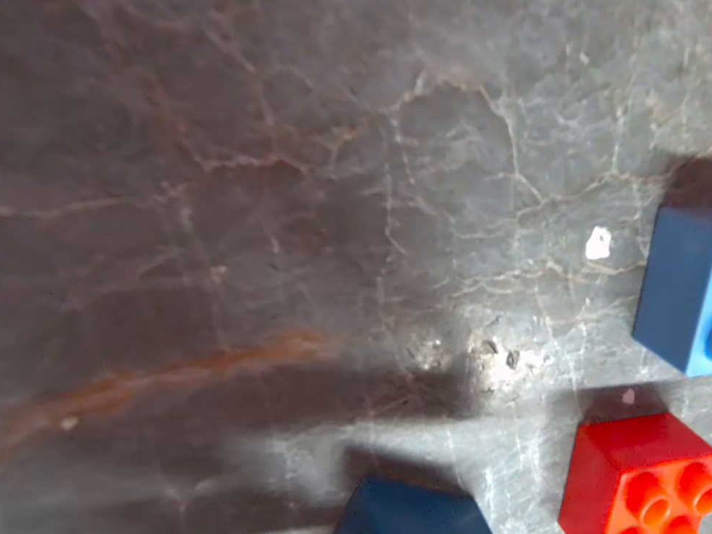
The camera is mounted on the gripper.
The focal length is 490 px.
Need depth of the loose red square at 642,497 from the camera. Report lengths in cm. 9.7cm
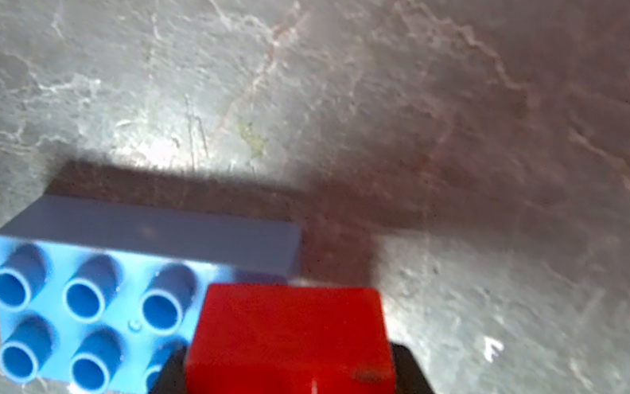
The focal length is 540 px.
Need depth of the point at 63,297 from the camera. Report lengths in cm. 10.8cm
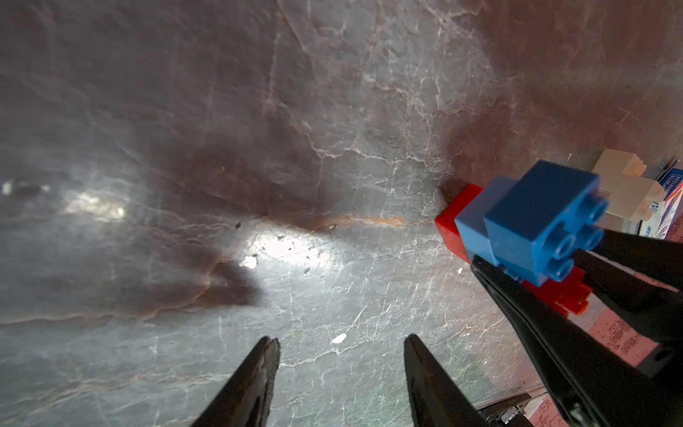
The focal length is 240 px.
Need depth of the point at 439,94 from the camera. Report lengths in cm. 10.9cm
